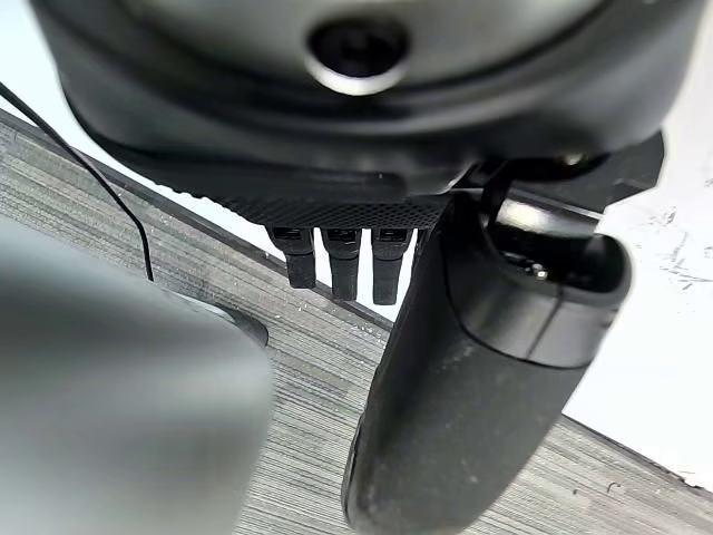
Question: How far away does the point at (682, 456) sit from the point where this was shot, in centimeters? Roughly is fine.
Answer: It's roughly 69 centimeters from the lens.

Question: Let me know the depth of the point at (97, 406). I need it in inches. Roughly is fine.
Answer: About 4 inches.

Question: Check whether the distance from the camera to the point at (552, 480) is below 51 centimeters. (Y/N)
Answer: N

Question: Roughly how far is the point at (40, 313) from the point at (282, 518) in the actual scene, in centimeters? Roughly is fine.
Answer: Estimated: 59 centimeters.

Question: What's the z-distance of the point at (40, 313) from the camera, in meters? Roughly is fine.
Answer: The point at (40, 313) sits about 0.13 meters away.

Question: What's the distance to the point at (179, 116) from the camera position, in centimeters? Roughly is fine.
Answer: The depth is 5 centimeters.

